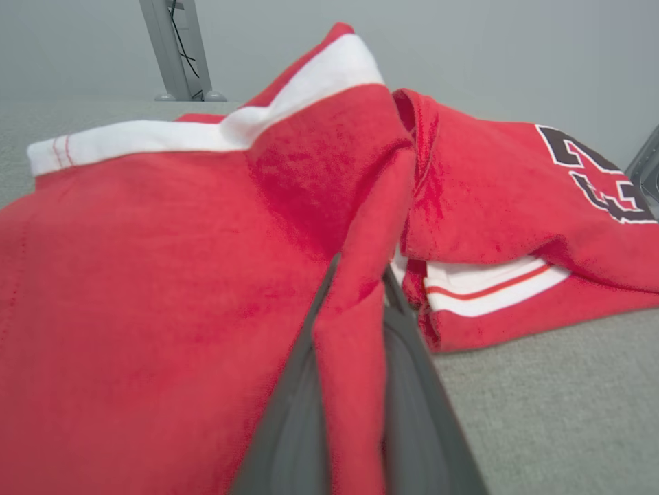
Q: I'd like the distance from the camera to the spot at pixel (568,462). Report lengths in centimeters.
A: 11.7cm
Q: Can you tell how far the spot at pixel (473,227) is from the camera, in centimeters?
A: 16.7cm
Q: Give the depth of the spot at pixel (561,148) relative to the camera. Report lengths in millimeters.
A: 245mm
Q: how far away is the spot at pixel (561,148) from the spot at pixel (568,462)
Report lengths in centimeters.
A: 22.1cm
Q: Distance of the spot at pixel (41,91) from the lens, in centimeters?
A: 63.0cm
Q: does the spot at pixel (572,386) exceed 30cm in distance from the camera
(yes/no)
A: No
